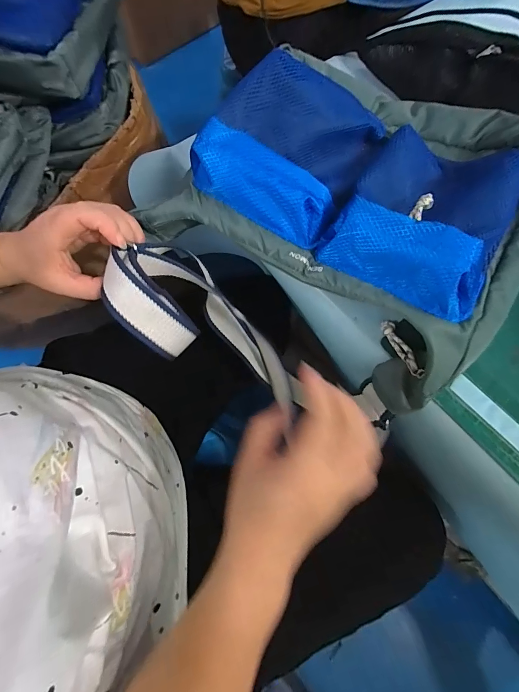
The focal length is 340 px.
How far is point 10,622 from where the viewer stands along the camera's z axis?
0.20 m

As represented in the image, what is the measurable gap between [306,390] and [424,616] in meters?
1.03

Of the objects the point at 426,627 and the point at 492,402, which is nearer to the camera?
the point at 492,402

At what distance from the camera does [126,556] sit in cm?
31.9

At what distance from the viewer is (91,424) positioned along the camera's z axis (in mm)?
355

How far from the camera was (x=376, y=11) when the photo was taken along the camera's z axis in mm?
592

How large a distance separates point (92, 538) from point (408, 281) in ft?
1.10

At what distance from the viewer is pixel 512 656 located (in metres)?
0.99

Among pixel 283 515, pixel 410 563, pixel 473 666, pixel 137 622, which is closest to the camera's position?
pixel 283 515

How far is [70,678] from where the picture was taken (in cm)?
22.3

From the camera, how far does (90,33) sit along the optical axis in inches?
18.66

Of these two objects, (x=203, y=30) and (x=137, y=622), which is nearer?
(x=137, y=622)

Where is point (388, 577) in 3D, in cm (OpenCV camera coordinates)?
(15.0, 26.0, 43.7)

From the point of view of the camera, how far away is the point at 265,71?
0.945 ft

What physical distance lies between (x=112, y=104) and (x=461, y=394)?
68.8 centimetres

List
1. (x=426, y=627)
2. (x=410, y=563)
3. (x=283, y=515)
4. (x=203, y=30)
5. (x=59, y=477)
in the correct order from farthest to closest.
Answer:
(x=203, y=30), (x=426, y=627), (x=410, y=563), (x=59, y=477), (x=283, y=515)

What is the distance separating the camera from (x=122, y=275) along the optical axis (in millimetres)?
284

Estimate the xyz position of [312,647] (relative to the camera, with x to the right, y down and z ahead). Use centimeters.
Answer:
(5.9, 32.4, 42.8)

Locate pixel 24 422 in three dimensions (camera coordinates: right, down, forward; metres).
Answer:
(-0.170, 0.051, 0.260)

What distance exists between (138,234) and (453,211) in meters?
0.28

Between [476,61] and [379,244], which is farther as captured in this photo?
[476,61]

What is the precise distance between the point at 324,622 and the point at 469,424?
293 millimetres

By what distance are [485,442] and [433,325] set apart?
11.7cm
